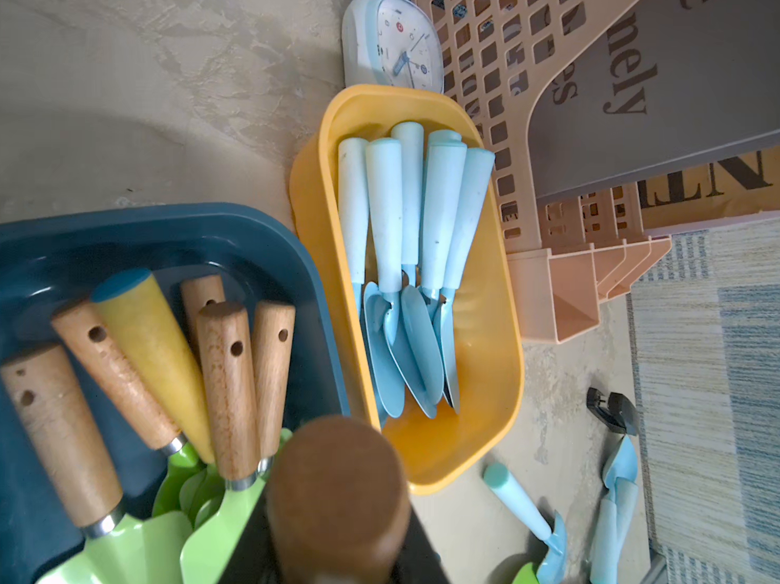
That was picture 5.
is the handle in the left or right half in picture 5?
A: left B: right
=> A
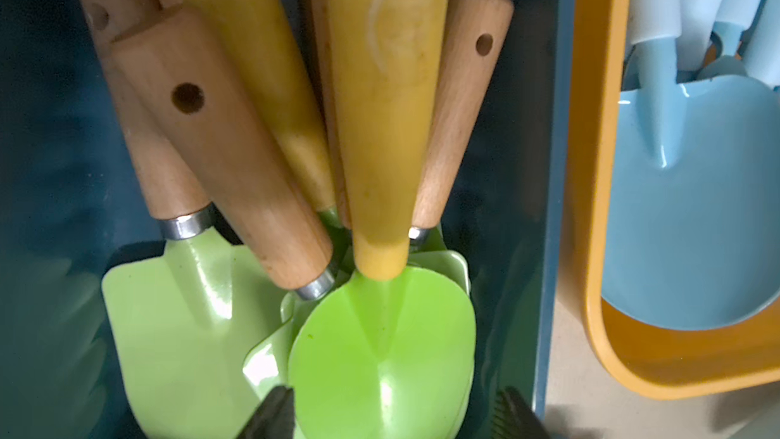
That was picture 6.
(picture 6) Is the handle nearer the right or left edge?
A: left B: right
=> A
